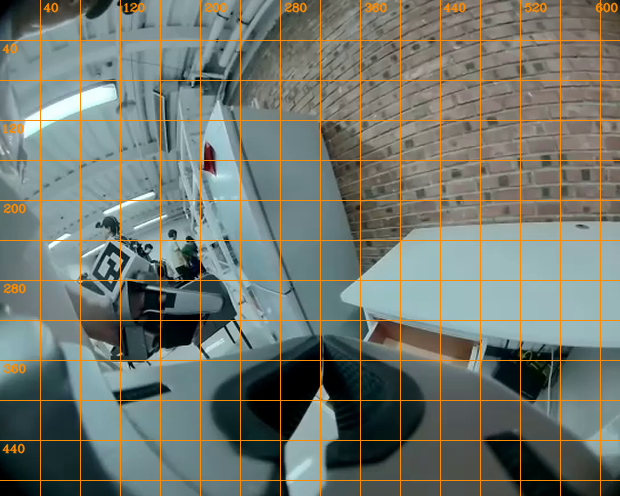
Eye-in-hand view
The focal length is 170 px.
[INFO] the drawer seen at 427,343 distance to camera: 388mm.
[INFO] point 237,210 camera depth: 732mm.
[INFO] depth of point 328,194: 911mm.
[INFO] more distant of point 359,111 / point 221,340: Point 221,340.
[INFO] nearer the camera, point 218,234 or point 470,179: Point 470,179.
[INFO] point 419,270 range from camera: 434mm.
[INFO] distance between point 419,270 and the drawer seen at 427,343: 216mm.
